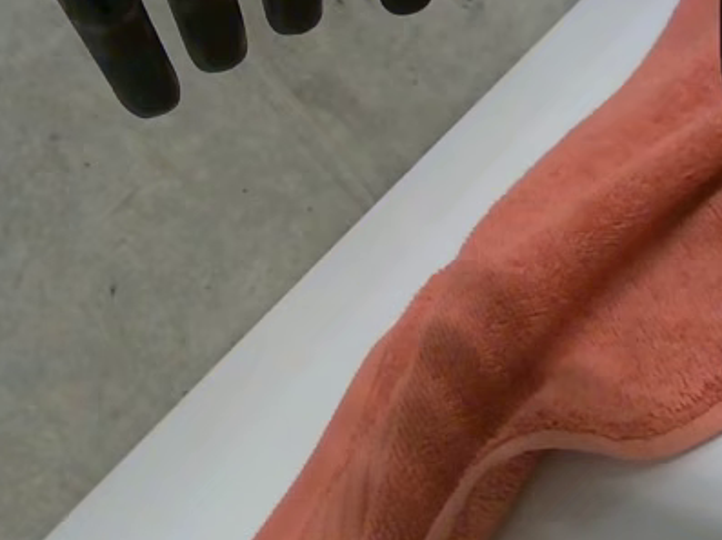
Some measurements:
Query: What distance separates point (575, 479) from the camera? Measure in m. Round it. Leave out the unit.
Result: 0.21
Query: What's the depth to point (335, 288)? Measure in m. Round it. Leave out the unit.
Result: 0.53
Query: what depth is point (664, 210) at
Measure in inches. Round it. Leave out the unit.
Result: 10
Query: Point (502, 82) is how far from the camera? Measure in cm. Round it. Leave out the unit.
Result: 67
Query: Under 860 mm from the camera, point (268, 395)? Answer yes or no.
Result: Yes
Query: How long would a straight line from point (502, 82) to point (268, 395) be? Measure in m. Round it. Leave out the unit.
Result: 0.39
